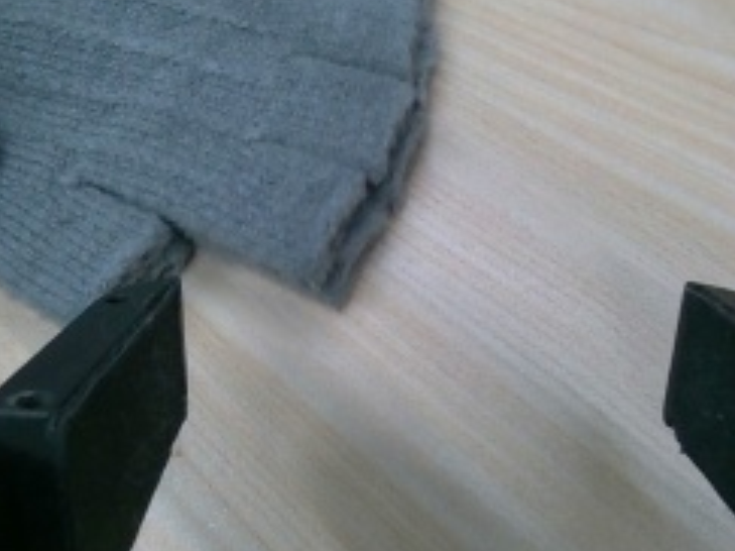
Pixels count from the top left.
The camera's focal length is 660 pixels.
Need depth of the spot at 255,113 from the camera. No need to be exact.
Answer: The depth is 14 cm.
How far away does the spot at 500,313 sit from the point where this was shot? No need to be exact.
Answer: I'd say 13 cm.
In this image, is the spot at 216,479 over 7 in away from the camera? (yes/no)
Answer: no
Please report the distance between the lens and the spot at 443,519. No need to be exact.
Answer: The spot at 443,519 sits about 12 cm away.
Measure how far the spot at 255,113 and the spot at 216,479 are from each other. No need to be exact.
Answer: Best guess: 7 cm.
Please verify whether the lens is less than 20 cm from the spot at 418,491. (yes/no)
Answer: yes
